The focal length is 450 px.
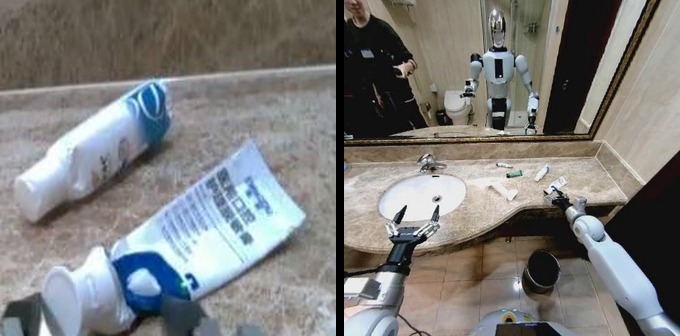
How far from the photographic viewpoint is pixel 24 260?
0.272 meters

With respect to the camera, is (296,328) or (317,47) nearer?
(296,328)

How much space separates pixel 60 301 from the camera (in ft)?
0.675

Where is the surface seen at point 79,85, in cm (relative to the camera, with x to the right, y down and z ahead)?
(-9.9, -6.9, 49.1)

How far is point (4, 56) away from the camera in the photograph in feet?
1.566

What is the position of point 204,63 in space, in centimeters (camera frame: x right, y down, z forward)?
(3.6, -8.3, 49.2)

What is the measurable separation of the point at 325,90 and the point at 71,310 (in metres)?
0.329

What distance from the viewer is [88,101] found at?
1.514ft

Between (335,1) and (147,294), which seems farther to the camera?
(335,1)

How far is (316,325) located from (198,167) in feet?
0.460

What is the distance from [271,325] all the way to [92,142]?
149mm

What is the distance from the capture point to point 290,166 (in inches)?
13.97

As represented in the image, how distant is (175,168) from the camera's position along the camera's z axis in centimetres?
35.4

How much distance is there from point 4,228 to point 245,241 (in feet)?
0.521

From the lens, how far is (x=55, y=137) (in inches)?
15.87

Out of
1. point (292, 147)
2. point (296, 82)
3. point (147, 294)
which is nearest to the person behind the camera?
point (147, 294)

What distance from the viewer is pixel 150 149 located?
1.240 ft

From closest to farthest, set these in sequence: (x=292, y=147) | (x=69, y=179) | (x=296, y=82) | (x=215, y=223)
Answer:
1. (x=215, y=223)
2. (x=69, y=179)
3. (x=292, y=147)
4. (x=296, y=82)

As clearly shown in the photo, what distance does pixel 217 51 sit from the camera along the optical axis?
48.8 cm

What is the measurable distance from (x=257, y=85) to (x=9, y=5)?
0.877 feet

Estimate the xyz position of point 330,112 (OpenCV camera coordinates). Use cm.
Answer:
(13.6, -3.6, 41.9)

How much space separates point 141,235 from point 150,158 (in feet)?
0.372
